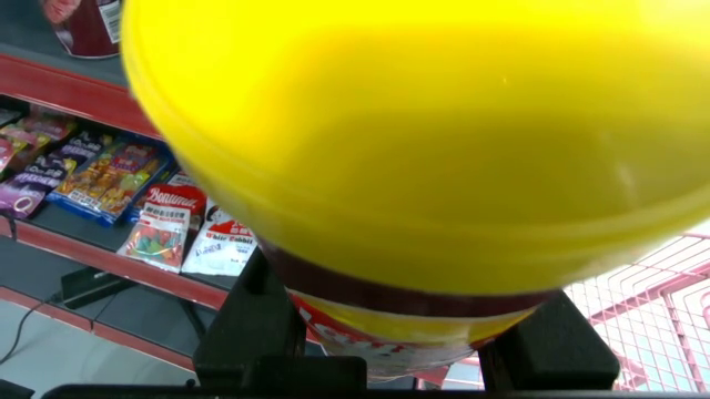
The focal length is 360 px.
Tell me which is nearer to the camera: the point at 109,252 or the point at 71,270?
the point at 109,252

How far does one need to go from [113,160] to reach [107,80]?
52.8 centimetres

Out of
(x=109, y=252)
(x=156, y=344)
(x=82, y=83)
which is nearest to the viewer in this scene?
(x=82, y=83)

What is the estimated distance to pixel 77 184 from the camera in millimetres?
755

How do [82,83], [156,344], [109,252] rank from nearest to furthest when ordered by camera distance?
[82,83]
[109,252]
[156,344]

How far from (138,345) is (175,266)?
0.524 m

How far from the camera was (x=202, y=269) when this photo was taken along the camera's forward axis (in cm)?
67.6

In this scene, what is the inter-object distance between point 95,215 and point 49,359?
64.4cm

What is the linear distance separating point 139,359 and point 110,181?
0.588 metres

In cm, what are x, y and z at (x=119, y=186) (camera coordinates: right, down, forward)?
(-47.1, -2.1, 75.6)

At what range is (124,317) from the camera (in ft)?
3.343

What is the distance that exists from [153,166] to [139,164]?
30 millimetres

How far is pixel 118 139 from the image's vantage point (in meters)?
0.836

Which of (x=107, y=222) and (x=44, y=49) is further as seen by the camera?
(x=107, y=222)

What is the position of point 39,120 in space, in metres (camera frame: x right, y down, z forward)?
(-0.744, -0.183, 0.892)

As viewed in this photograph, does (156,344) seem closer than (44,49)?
No

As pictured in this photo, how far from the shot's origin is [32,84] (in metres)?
0.370

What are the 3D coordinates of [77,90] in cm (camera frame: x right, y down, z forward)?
(-26.2, -10.2, 35.7)

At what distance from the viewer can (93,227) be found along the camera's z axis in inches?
28.42

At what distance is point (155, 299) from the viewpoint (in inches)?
41.00

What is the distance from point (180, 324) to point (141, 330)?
0.103 meters

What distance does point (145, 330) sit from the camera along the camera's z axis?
100.3 centimetres

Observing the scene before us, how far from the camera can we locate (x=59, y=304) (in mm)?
1022
